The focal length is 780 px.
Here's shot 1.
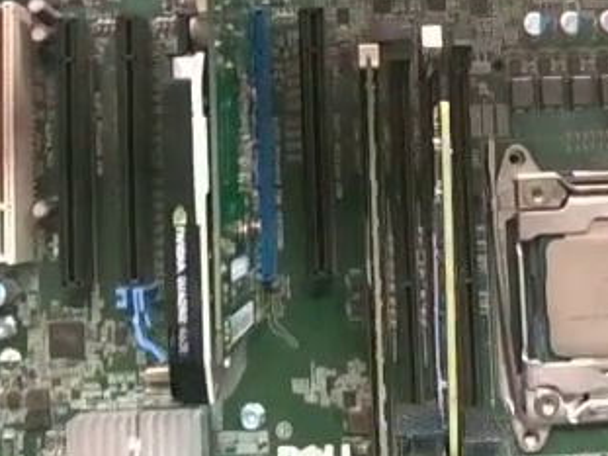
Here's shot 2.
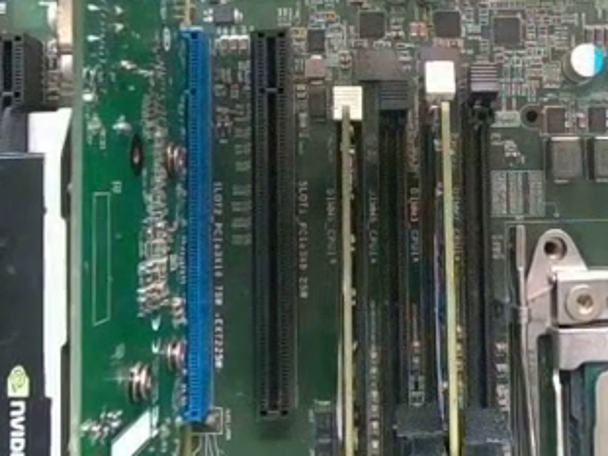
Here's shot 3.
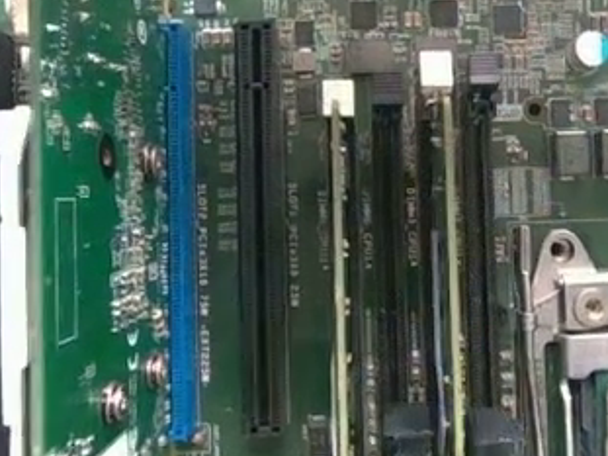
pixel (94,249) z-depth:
13 cm
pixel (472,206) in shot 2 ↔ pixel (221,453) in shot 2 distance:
8 cm
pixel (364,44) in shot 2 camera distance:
19 cm
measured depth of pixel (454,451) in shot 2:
14 cm
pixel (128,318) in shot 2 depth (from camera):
15 cm
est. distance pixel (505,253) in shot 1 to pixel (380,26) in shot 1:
9 cm
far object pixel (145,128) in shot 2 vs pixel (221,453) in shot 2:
Pixel (221,453) in shot 2
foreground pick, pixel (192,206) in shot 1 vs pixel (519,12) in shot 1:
Pixel (192,206) in shot 1
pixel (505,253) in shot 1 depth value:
26 cm
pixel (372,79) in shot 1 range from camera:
26 cm
